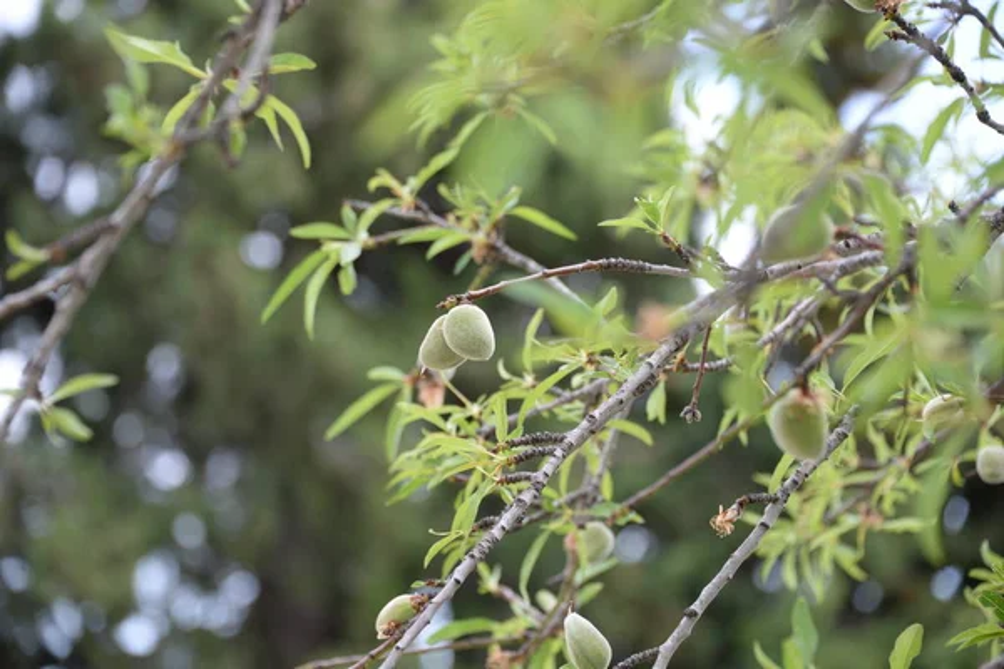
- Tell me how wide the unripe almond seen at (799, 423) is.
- Close to 23 mm.
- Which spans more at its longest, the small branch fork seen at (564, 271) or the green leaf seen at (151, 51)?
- Larger one: the small branch fork.
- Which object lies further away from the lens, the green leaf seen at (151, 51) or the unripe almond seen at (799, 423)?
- The more distant is the green leaf.
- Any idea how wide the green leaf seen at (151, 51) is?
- It's about 11 mm across.
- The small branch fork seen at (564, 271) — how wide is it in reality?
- I'd estimate 5 mm.
